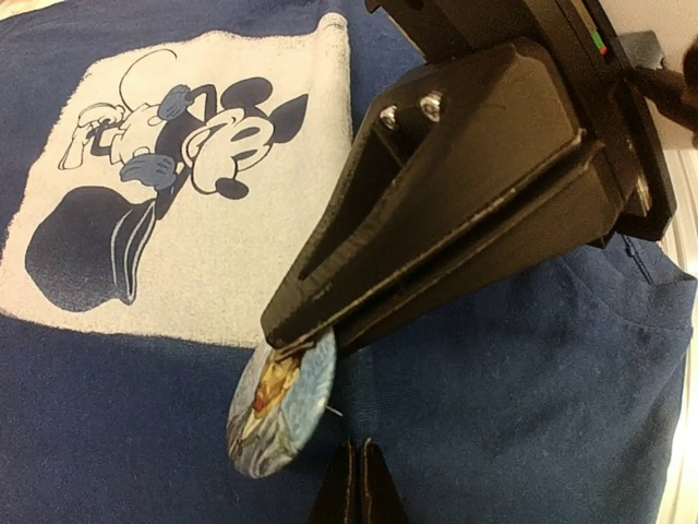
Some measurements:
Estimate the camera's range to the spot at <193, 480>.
Maybe 10.2 cm.
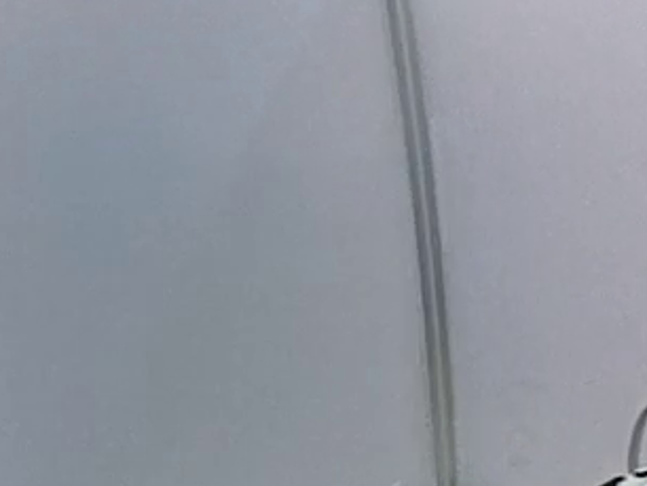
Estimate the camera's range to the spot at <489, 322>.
Maybe 101.5 cm.
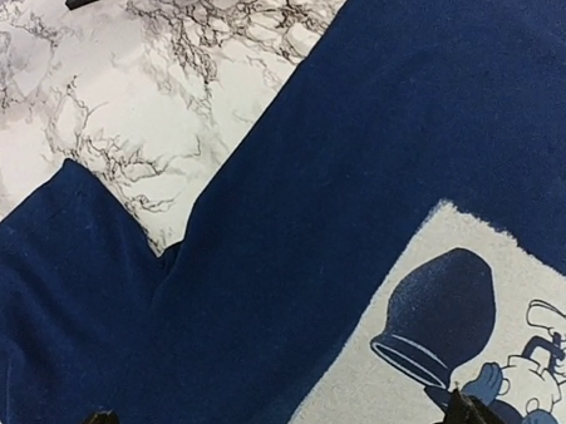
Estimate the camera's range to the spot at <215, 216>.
Maybe 25.4 cm.
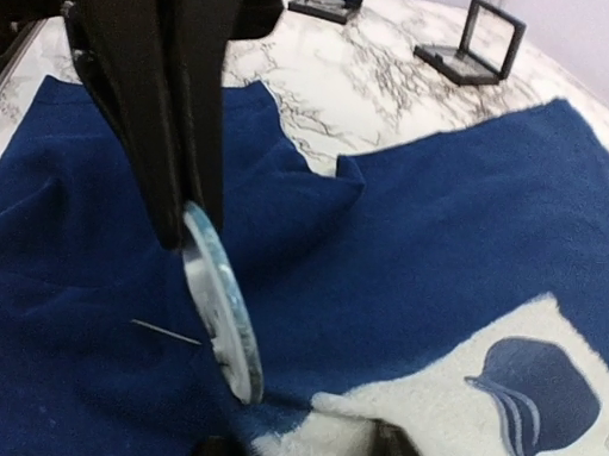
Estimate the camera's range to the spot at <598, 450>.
Maybe 13.0 cm.
